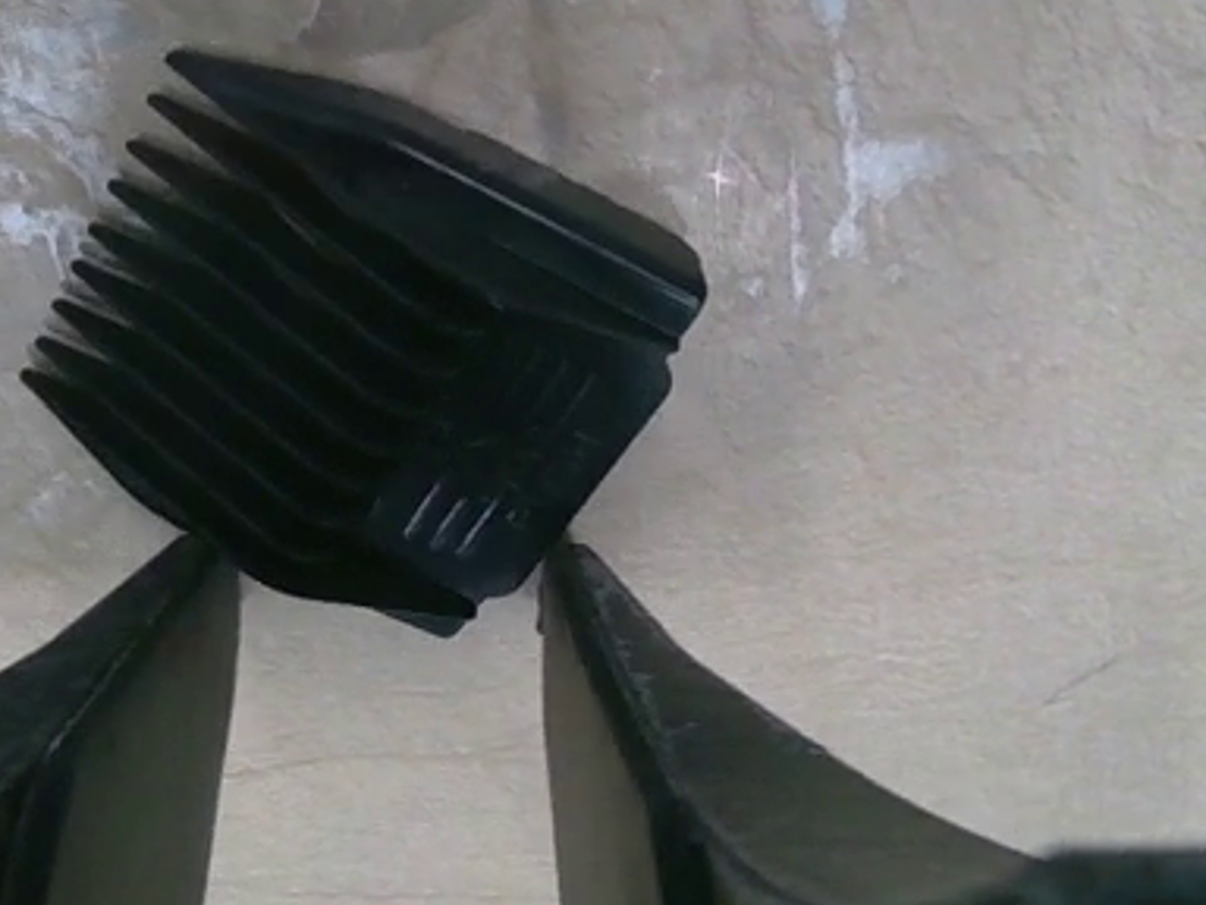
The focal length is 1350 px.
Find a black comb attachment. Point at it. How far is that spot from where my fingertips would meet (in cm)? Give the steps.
Where the fingertips would meet: pixel (384, 563), depth ≈ 14.8 cm
Black comb attachment: pixel (350, 362), depth ≈ 12.6 cm
Ahead = object depth − fingertip depth = 12.6 − 14.8 = -2.2 cm
Right of the fingertips ≈ -0.2 cm
Down from the fingertips ≈ -2.2 cm
Distance = √(ahead² + right² + down²) = √((-2.2)² + (-0.2)² + (-2.2)²) = 3.1 cm
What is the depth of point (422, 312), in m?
0.123
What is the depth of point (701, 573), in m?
0.152
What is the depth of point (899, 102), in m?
0.123
